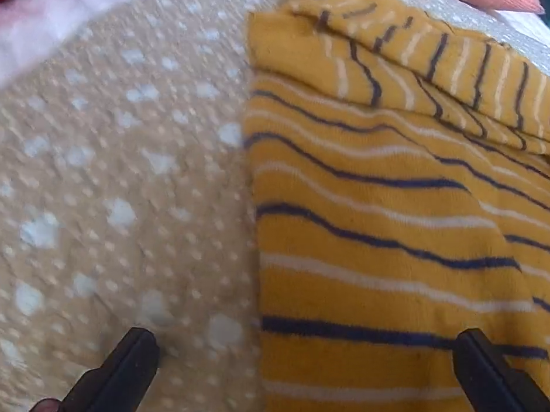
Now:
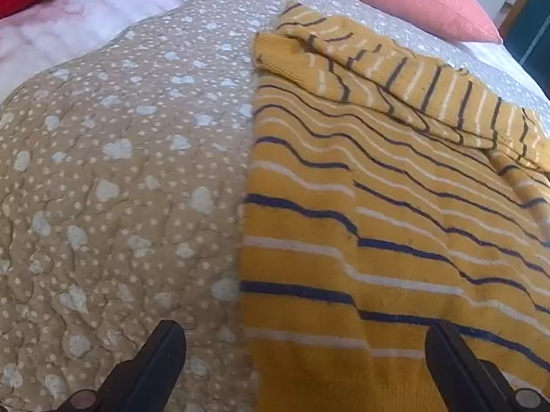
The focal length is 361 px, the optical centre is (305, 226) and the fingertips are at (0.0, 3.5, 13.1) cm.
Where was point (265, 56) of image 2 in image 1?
[262, 49]
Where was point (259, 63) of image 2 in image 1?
[254, 58]
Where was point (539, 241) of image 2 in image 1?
out of view
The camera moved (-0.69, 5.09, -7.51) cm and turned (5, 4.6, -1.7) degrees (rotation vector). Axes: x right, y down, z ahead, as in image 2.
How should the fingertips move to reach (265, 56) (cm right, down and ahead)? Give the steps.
In image 1: (262, 49)
Lens distortion: significant, but it mostly cancels in the depth
Without the rotation = (262, 49) rotated by (-5, -4.6, 1.7) degrees = (239, 83)
Shift in y = 83 - 56 = 27 px
Pixels from centre = 83 - 226 = -143 px
Depth = (focal length × move down - pixels from centre × move ahead) / shift = (361 × 5.09 - (-143) × (-7.51)) / 27 = (1837.49 - 1073.93) / 27 = 763.56 / 27 = 28.3 cm
Right of the camera ≈ -3.4 cm
Down from the camera ≈ -14.6 cm
From the fingertips = (right, down, depth) - fingertips = (-3.4, -14.6, 28.3) - (0.0, 3.5, 13.1) = (-3.4, -18.1, 15.2) cm
If I closed now, would that point be between the fingertips? no
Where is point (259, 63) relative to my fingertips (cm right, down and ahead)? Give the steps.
In image 1: (254, 58)
Lens distortion: significant, but it mostly cancels in the depth
Without the rotation = (254, 58) rotated by (-5, -4.6, 1.7) degrees = (231, 91)
Shift in x = 231 - 259 = -28 px
Pixels from centre = 231 - 305 = -74 px
Depth = (focal length × move right - pixels from centre × move ahead) / shift = (361 × (-0.69) - (-74) × (-7.51)) / (-28) = (-249.09 - 555.74) / (-28) = -804.83 / (-28) = 28.7 cm
Right of the camera ≈ -4.0 cm
Down from the camera ≈ -14.2 cm
From the fingertips = (right, down, depth) - fingertips = (-4.0, -14.2, 28.7) - (0.0, 3.5, 13.1) = (-4.0, -17.7, 15.6) cm
If I closed now, would that point be between the fingertips? no
